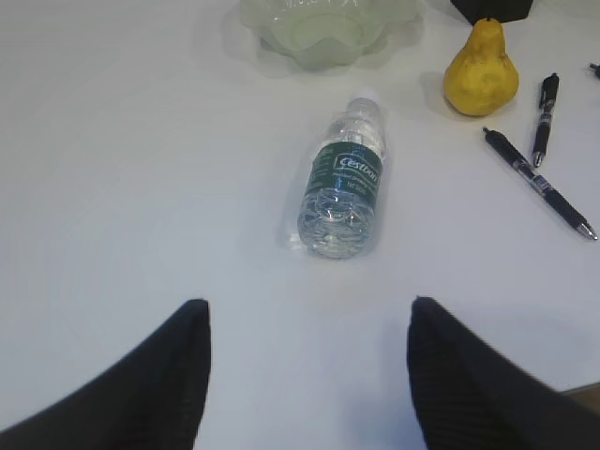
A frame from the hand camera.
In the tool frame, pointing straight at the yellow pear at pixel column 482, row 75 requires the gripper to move up.
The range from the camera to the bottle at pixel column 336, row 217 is 351 millimeters.
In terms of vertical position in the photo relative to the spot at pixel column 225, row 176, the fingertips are further down.
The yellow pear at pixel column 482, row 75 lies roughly 397 millimeters from the fingertips.
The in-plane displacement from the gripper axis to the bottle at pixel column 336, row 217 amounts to 24 millimeters to the right and 59 millimeters down.
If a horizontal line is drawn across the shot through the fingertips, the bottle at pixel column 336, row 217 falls above it.
